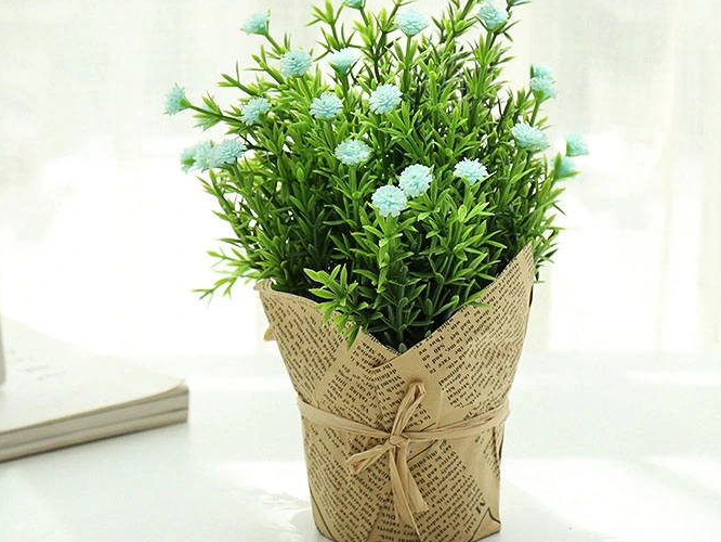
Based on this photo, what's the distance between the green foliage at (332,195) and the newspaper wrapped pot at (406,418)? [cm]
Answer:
It comes to 8.8 cm.
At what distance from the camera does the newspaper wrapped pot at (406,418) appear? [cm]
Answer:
The camera is 65.2 cm from the newspaper wrapped pot at (406,418).
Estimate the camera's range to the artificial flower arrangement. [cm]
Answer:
The camera is 61.6 cm from the artificial flower arrangement.
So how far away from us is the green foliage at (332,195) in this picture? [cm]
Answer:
Close to 65.0 cm.
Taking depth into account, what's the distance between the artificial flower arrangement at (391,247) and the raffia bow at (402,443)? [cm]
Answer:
I'd say 8.4 cm.
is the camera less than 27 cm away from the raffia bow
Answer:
nope
